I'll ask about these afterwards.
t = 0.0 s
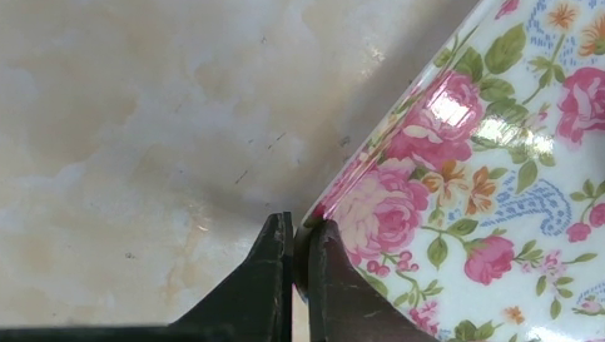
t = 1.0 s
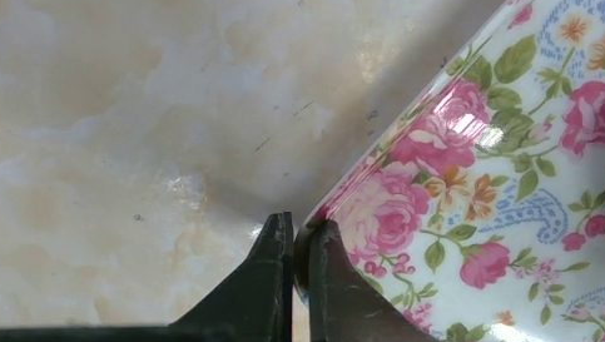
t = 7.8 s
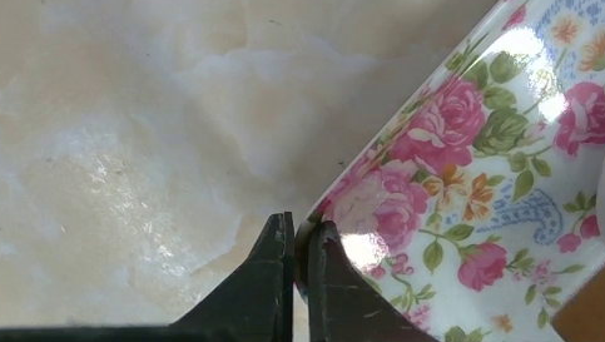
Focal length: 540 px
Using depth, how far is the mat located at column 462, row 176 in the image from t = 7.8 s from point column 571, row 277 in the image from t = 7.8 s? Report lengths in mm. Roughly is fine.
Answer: roughly 49 millimetres
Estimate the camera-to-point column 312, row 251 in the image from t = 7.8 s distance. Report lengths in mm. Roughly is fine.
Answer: Its depth is about 119 millimetres.
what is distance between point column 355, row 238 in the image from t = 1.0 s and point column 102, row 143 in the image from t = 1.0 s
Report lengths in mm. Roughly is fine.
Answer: I'd say 74 millimetres.
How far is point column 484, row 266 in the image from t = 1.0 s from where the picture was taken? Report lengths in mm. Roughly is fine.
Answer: I'd estimate 161 millimetres.
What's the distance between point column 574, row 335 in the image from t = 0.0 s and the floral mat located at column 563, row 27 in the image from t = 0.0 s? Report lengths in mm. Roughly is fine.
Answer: approx 96 millimetres
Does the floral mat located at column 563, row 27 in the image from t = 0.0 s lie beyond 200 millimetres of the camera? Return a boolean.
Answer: false
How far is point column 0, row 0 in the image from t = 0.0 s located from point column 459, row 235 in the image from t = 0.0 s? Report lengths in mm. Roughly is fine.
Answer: It comes to 134 millimetres.
